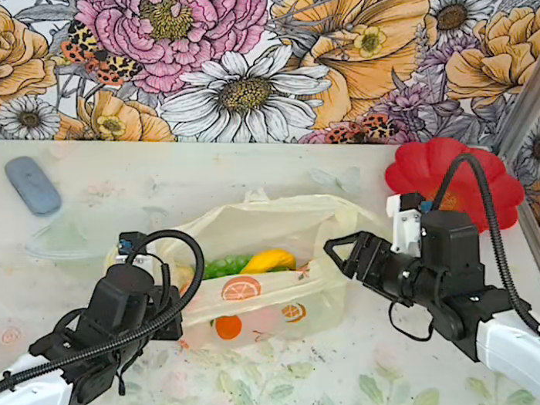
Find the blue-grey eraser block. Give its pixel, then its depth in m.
(34, 188), 1.130 m
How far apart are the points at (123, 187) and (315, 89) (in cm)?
43.0
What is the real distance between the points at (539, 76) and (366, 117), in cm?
32.4
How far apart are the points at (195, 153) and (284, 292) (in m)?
0.49
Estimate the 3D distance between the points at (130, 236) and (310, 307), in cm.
31.6
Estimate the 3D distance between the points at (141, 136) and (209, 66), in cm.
22.9
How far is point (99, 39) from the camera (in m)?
1.08
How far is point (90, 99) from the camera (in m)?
1.18
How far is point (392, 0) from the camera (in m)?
1.02
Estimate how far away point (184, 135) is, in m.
1.27
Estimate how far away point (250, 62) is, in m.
1.12
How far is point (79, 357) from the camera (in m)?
0.63
